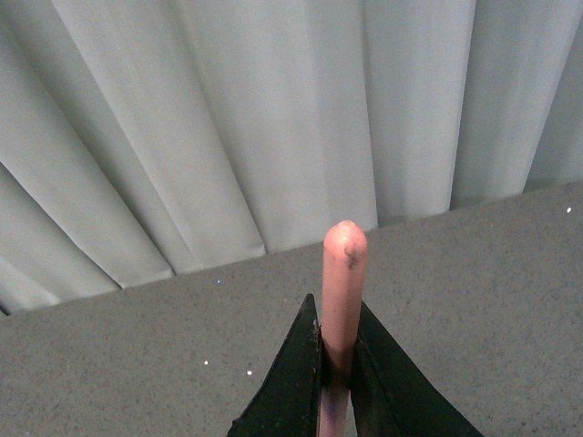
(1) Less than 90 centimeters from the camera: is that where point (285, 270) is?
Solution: Yes
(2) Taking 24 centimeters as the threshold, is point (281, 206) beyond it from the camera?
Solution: Yes
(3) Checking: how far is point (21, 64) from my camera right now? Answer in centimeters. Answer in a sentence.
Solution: Point (21, 64) has a depth from the camera of 32.0 centimeters.
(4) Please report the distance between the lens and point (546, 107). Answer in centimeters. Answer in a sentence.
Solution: From where the picture was taken, point (546, 107) is about 43.4 centimeters away.
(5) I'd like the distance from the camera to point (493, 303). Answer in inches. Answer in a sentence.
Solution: The distance from the camera to point (493, 303) is 16.3 inches.
